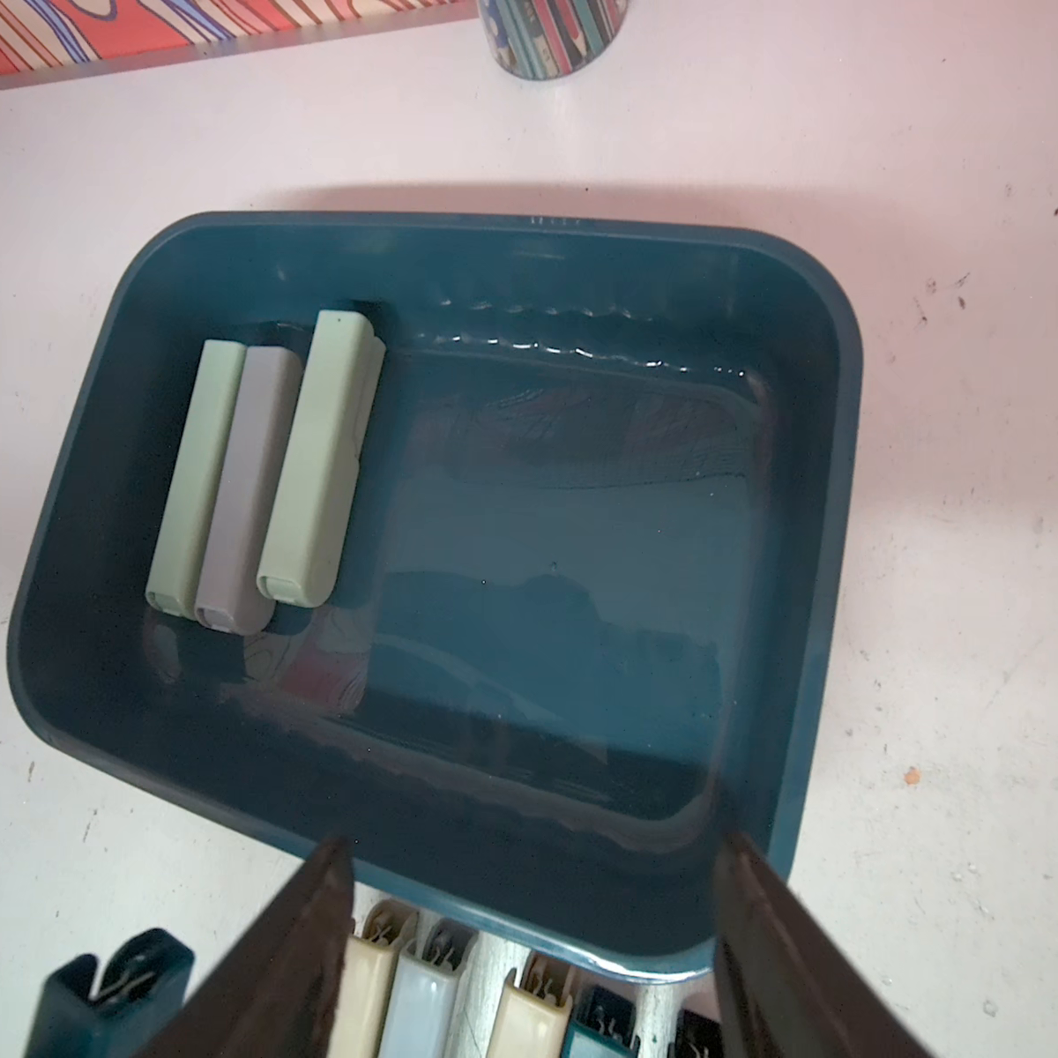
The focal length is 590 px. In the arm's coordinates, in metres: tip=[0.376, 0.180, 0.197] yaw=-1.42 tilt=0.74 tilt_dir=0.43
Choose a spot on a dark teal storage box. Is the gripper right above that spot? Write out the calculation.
Dark teal storage box: at (540, 703)
Spot straight below the gripper: (642, 753)
Offset right in the image ≈ -0.048 m
Offset up in the image ≈ 0.019 m
Image right, in the arm's axes = (cos(yaw), sin(yaw)) = (cos(-1.42), sin(-1.42)) = (0.150, -0.989)
Image up, in the arm's axes = (-sin(yaw), cos(yaw)) = (0.989, 0.150)
Move = offset right × image right + offset up × image up = -0.048 × (0.150, -0.989) + 0.019 × (0.989, 0.150) = (0.012, 0.050) m
Goal = tip + move = (0.376, 0.180) + (0.012, 0.050) = (0.388, 0.230) m
Distance to move = √(0.012² + 0.050²) = 0.051 m
Lined up (within 0.02 m)? 0.051 ≥ 0.02, so no
